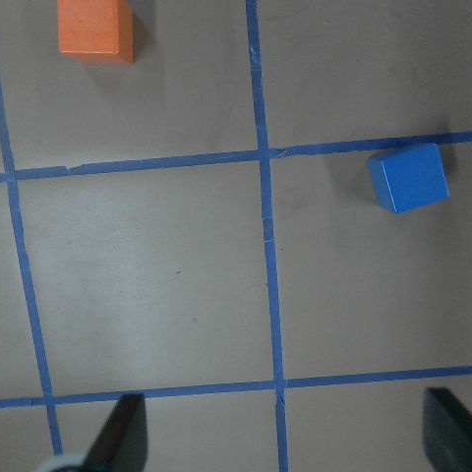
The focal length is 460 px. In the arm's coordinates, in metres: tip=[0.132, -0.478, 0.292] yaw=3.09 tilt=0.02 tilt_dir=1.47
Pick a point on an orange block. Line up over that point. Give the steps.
Orange block: at (93, 27)
Going straight down, the gripper lands at: (262, 259)
Gap right in the image ≈ -0.132 m
Gap up in the image ≈ 0.203 m
Image right, in the arm's axes = (cos(yaw), sin(yaw)) = (cos(3.09), sin(3.09)) = (-0.999, 0.052)
Image up, in the arm's axes = (-sin(yaw), cos(yaw)) = (-0.052, -0.999)
Move = gap right × image right + gap up × image up = -0.132 × (-0.999, 0.052) + 0.203 × (-0.052, -0.999) = (0.121, -0.210) m
Target = tip + move = (0.132, -0.478) + (0.121, -0.210) = (0.253, -0.688) m
Length of the move = √(0.121² + (-0.210)²) = 0.242 m
Lined up before the move (within 0.02 m)? 0.242 ≥ 0.02, so no
